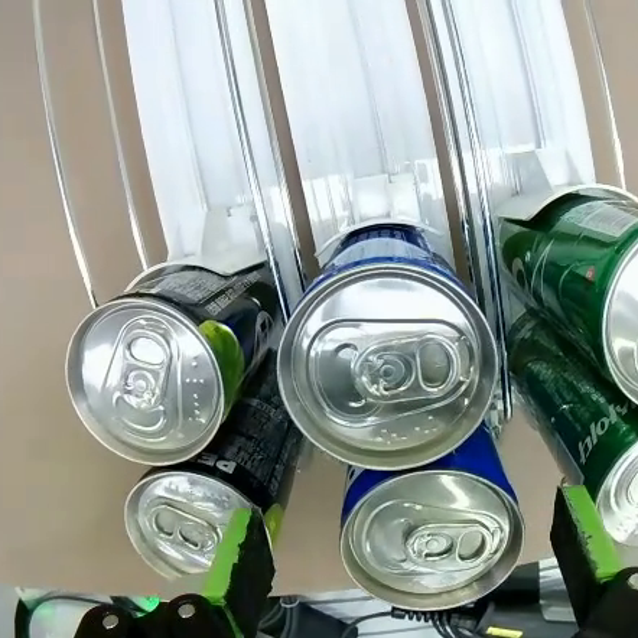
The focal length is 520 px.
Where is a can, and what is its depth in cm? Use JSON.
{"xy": [387, 352], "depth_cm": 11.8}
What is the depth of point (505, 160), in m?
0.23
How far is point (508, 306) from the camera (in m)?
0.25
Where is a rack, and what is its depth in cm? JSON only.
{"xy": [300, 121], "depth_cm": 22.6}
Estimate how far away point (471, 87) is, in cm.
22.0
